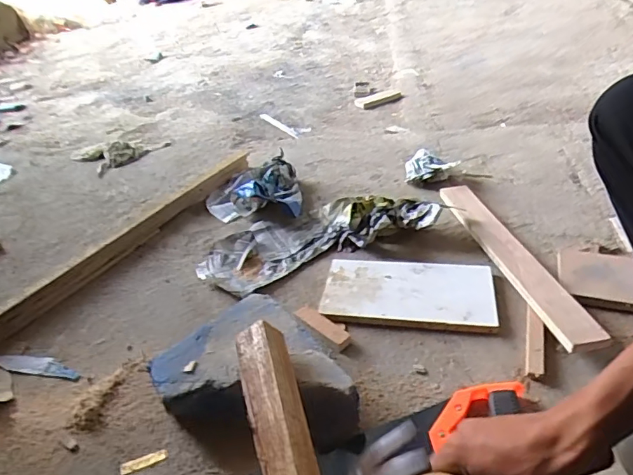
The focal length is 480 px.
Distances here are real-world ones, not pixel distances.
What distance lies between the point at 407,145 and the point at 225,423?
0.847 meters

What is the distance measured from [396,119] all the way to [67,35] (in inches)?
75.72

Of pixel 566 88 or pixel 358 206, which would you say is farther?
pixel 566 88

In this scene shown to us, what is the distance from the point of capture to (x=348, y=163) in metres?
1.185

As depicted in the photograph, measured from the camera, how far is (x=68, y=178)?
1.241 meters

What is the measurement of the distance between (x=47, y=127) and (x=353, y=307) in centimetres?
135.5

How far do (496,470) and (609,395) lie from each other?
93mm

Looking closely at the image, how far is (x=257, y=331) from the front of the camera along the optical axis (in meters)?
0.593

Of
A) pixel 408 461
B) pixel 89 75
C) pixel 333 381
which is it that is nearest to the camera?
pixel 408 461

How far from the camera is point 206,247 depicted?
0.954m

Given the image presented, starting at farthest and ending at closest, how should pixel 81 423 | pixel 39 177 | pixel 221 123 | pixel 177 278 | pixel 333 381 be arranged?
pixel 221 123
pixel 39 177
pixel 177 278
pixel 81 423
pixel 333 381

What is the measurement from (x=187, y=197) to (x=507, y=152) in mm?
751

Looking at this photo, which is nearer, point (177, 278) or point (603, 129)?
point (603, 129)

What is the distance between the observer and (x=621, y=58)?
172.8 centimetres

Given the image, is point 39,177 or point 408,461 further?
point 39,177

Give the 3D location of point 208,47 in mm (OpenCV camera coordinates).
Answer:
(-497, -876, 2215)

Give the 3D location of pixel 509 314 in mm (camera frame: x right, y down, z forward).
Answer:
(289, 115, 721)

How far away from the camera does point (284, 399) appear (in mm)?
517

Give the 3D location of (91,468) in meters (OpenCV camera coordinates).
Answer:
(-0.286, 0.293, 0.609)

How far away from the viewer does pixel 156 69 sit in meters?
2.027

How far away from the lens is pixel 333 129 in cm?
142.0

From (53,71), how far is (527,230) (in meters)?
2.041

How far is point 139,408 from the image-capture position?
2.210 feet
